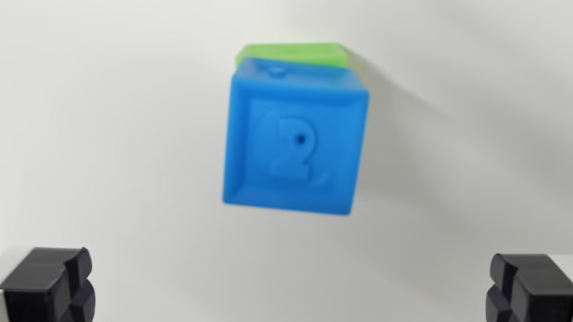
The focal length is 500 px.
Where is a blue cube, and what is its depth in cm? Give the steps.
Position in the image: (296, 123)
Edges: (228, 129), (362, 144)
Size in the image = √((362 - 228)² + (144 - 129)²) = 135 px
Physical size ≈ 5.2 cm
Depth = focal length · physical size / size in the image = 500 · 5.2 / 135 = 19.3 cm
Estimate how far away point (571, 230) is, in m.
0.322
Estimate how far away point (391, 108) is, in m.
0.298
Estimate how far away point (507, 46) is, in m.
0.289
